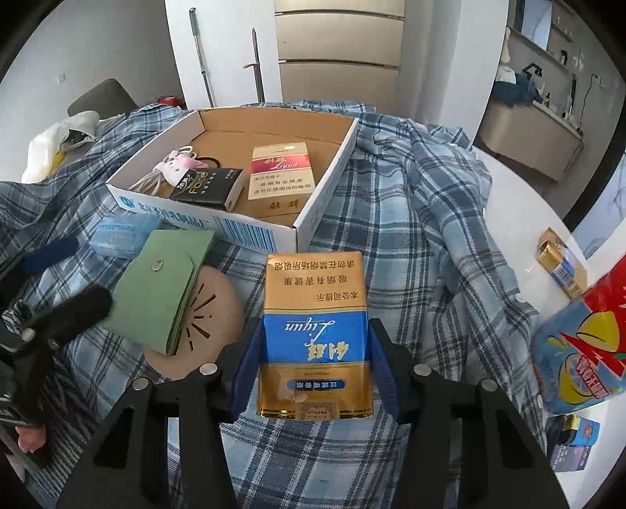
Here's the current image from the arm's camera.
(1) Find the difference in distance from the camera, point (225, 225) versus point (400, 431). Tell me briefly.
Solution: Around 5.7 cm, I think.
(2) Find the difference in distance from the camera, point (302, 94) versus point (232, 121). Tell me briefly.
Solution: Around 62.5 cm, I think.
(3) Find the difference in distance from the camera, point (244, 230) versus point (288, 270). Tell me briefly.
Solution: Around 3.4 cm, I think.
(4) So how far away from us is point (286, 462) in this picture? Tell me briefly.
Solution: Roughly 10.1 cm.
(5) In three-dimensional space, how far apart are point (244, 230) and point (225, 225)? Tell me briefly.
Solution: Best guess: 1.7 cm.
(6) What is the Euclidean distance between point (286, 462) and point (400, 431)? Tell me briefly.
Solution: Roughly 6.8 cm in a straight line.
